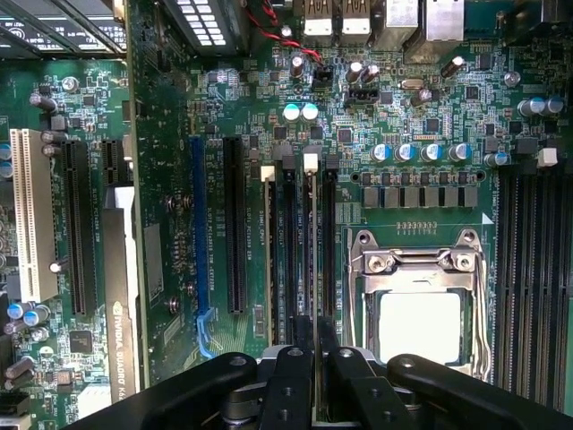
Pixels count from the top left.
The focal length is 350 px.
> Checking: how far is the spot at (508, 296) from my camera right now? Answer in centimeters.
18.8
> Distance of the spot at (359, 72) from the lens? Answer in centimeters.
17.1
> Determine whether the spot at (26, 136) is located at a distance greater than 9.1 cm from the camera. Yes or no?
yes
